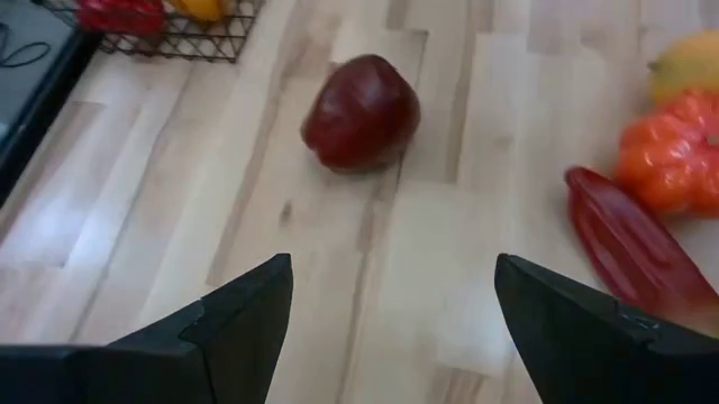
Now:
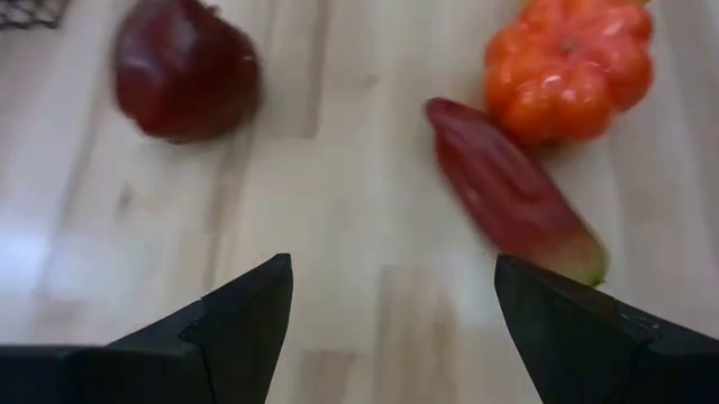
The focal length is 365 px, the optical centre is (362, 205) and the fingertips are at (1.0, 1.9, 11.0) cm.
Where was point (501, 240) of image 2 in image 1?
[630, 298]
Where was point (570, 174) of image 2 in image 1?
[698, 247]
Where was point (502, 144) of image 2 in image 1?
[638, 214]
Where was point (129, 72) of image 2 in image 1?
[326, 114]
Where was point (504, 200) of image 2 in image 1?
[640, 264]
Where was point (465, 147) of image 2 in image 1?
[603, 212]
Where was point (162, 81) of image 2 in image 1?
[352, 124]
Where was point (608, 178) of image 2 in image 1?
out of view
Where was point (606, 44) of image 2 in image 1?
out of view
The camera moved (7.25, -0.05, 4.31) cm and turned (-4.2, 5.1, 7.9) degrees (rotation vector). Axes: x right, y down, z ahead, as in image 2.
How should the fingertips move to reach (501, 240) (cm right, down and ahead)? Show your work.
In image 1: (630, 298)
Lens distortion: small
With the camera's turn undone = (630, 298) rotated by (4.2, -5.1, -7.9) degrees = (588, 233)
Shift in x = 588 - 501 = 87 px
Pixels from centre = 588 - 362 = 226 px
Depth = (focal length * move right - pixels from centre * move ahead) / shift = (365 * 7.25 - 226 * 4.31) / 87 = (2646.25 - 974.06) / 87 = 1672.19 / 87 = 19.2 cm
Right of the camera = (x - centre x) * depth / focal length = (501 - 362) * 19.2 / 365 = 7.3 cm
Down from the camera = (y - centre y) * depth / focal length = (240 - 205) * 19.2 / 365 = 1.8 cm
Offset = (right, down, depth) - fingertips = (7.3, 1.8, 19.2) - (1.0, 1.9, 11.0) = (6.3, -0.1, 8.2) cm
Would the fingertips close on that exact spot? no
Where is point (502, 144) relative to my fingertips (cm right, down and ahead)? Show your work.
In image 1: (638, 214)
Lens distortion: small
With the camera's turn undone = (638, 214) rotated by (4.2, -5.1, -7.9) degrees = (588, 154)
Shift in x = 588 - 502 = 86 px
Pixels from centre = 588 - 362 = 226 px
Depth = (focal length * move right - pixels from centre * move ahead) / shift = (365 * 7.25 - 226 * 4.31) / 86 = (2646.25 - 974.06) / 86 = 1672.19 / 86 = 19.4 cm
Right of the camera = (x - centre x) * depth / focal length = (502 - 362) * 19.4 / 365 = 7.4 cm
Down from the camera = (y - centre y) * depth / focal length = (144 - 205) * 19.4 / 365 = -3.2 cm
Offset = (right, down, depth) - fingertips = (7.4, -3.2, 19.4) - (1.0, 1.9, 11.0) = (6.4, -5.1, 8.4) cm
Would the fingertips close on that exact spot? no
